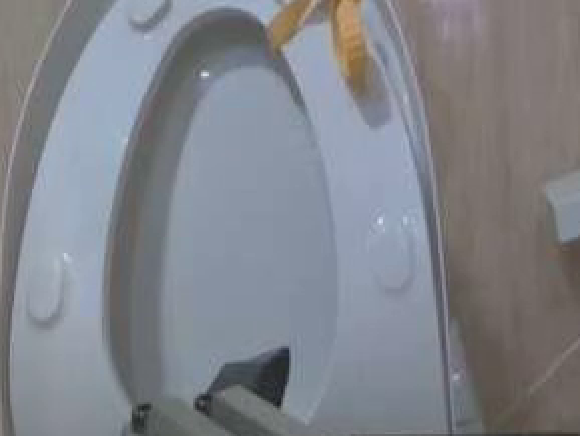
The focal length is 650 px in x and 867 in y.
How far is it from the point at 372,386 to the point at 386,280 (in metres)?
0.067

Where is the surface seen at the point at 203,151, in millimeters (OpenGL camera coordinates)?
(-78, 49, -655)

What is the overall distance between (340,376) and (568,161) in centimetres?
48.3

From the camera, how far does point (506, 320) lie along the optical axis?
0.896 m

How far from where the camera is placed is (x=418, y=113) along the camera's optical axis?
558 millimetres

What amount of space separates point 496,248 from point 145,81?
19.99 inches

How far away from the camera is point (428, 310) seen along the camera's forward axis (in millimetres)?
534

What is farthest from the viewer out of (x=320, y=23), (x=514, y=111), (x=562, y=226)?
(x=514, y=111)

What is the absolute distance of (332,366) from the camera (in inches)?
21.80

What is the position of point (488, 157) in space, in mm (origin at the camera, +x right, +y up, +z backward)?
(276, 62, -878)

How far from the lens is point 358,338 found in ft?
1.797

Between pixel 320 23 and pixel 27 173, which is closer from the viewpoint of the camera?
pixel 320 23

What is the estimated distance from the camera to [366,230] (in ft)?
1.819

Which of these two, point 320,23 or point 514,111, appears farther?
point 514,111

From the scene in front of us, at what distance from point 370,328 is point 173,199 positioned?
0.728 ft

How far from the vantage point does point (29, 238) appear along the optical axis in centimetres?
63.6

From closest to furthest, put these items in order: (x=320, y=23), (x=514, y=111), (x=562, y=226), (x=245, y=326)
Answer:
(x=320, y=23) < (x=245, y=326) < (x=562, y=226) < (x=514, y=111)

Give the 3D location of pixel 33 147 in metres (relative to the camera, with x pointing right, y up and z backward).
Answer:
(-0.226, 0.049, -0.649)

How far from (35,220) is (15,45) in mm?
414

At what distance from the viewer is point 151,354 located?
64.6cm

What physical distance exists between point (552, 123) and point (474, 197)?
0.439ft

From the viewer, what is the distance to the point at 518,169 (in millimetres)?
871

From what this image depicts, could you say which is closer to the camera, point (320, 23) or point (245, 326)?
point (320, 23)
